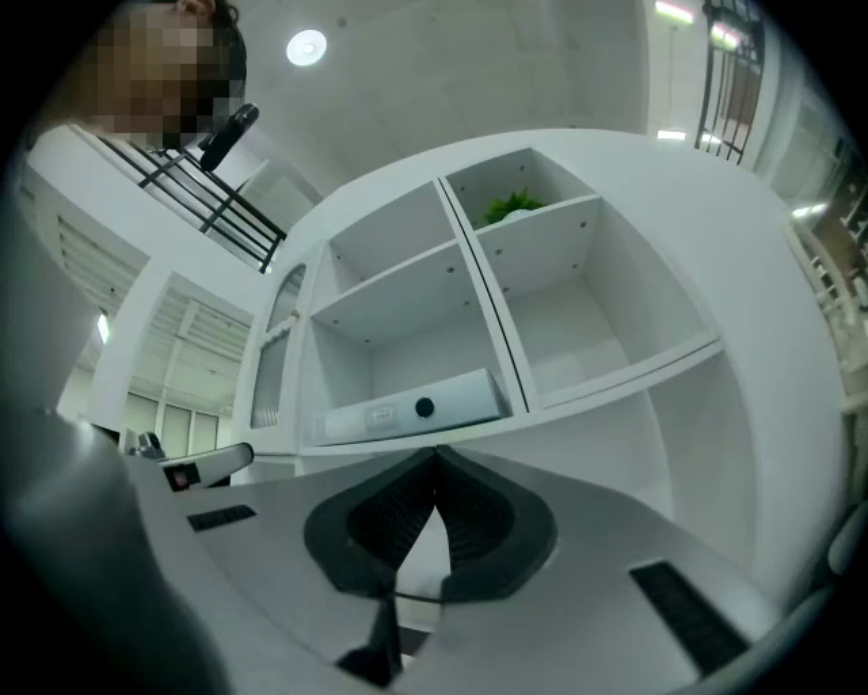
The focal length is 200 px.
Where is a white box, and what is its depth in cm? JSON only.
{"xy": [406, 403], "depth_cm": 26.9}
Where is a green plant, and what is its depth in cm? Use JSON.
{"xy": [513, 207], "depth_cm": 41.4}
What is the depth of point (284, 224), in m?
2.859
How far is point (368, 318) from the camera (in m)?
0.507
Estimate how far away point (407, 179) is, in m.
1.102
